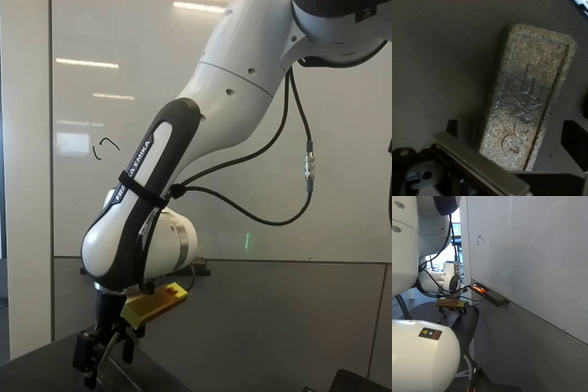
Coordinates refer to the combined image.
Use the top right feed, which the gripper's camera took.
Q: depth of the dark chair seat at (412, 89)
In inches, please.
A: 6.7 inches
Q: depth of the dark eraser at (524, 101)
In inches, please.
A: 6.3 inches
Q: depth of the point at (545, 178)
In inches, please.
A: 3.7 inches
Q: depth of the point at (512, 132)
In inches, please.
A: 6.6 inches
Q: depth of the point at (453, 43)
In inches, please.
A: 6.4 inches
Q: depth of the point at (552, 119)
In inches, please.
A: 7.9 inches
